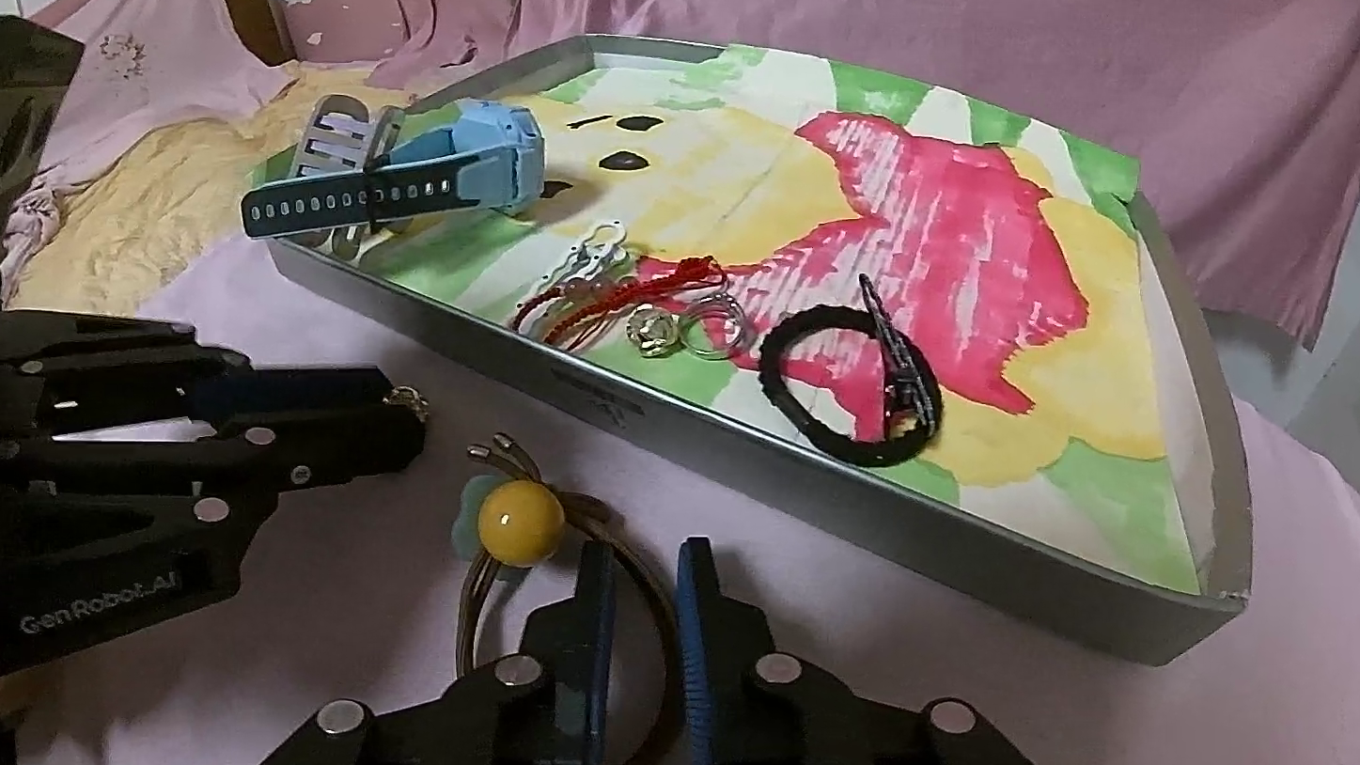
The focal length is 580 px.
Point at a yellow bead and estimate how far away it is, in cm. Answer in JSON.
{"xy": [519, 513], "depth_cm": 11.3}
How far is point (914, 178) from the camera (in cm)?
23.2
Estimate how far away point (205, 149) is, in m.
1.150
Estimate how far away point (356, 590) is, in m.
0.125
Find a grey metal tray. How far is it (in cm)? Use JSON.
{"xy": [1099, 606], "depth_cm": 8.9}
